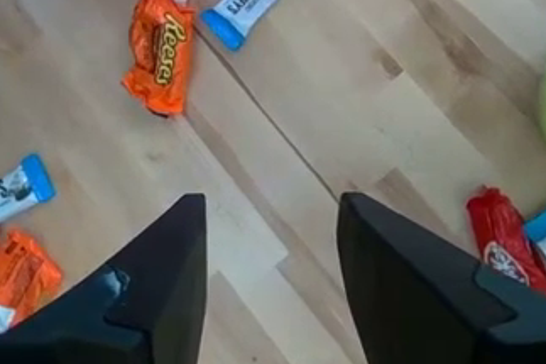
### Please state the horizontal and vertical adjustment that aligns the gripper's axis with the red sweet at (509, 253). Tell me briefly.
It's 0.147m right and 0.120m down in the gripper's frame.

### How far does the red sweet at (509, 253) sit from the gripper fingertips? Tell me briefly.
Around 0.256m to the red sweet at (509, 253).

